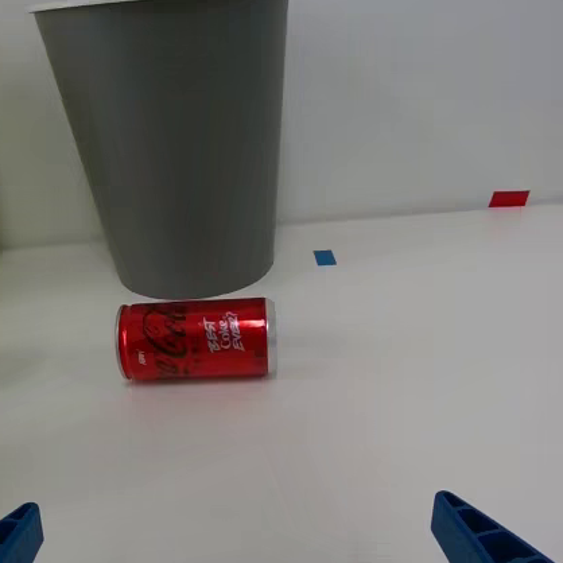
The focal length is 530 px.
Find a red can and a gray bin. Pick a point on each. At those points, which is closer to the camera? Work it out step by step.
Red can: pixel (225, 336), depth ≈ 34.1 cm
Gray bin: pixel (178, 132), depth ≈ 38.9 cm
Comparison: 34.1 < 38.9
Closer: red can
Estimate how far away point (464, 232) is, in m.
0.566
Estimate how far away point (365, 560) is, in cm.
24.4
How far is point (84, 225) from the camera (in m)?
0.606
